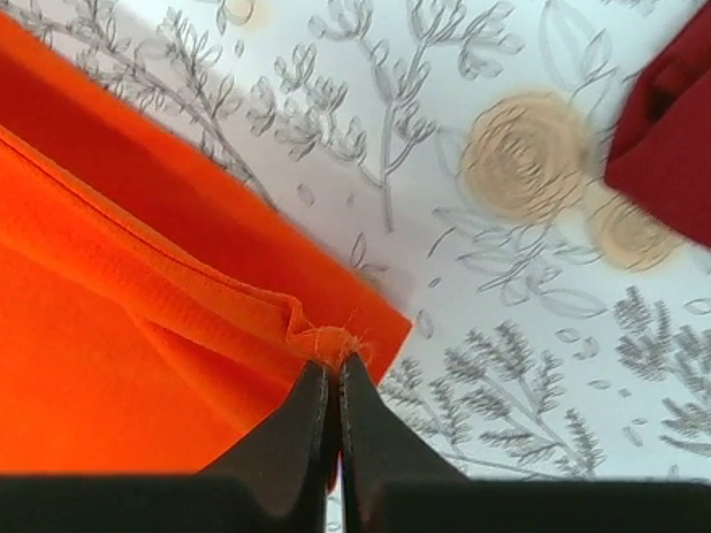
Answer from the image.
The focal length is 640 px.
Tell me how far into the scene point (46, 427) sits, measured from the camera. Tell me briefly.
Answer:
Roughly 23.4 centimeters.
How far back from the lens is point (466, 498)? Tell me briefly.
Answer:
3.3 centimeters or so.
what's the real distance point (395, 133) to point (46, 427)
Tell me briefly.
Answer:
Around 16.8 centimeters, point to point.
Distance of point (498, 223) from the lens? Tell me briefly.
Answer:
Around 20.0 centimeters.
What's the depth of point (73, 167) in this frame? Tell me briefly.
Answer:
Roughly 19.8 centimeters from the viewpoint.
